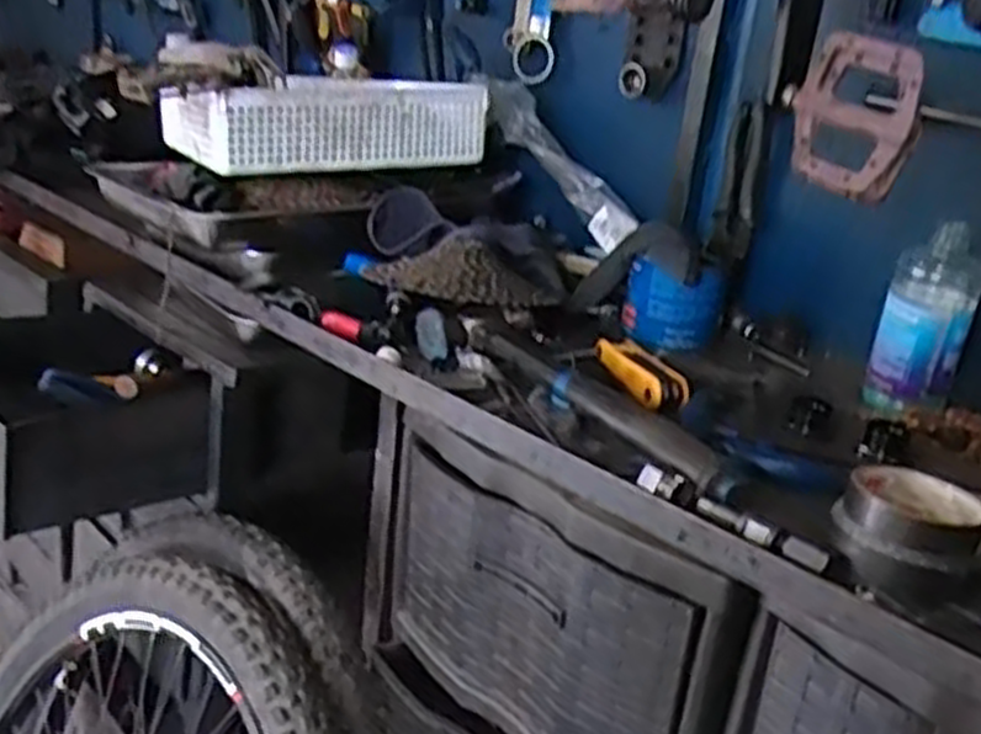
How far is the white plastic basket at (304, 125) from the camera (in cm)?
108.4
